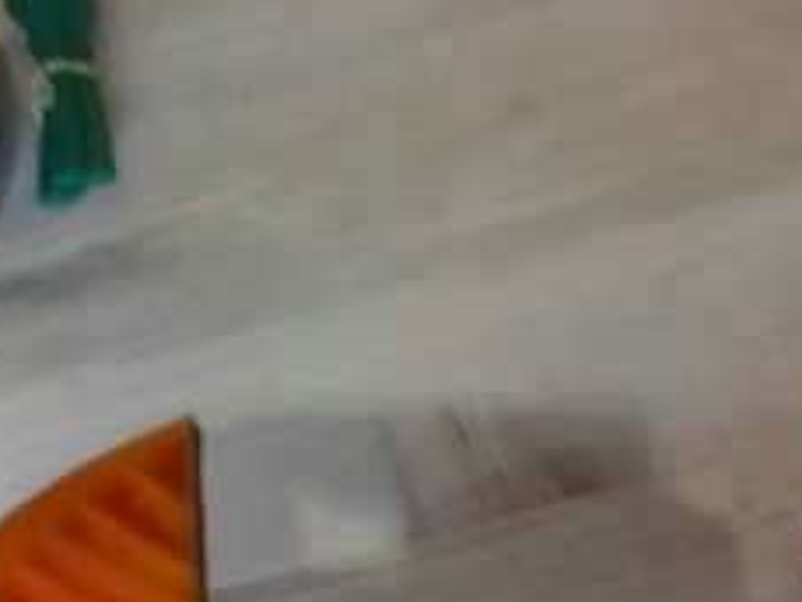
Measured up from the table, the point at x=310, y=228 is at 0.0 cm.
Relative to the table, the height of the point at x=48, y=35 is 2.2 cm.
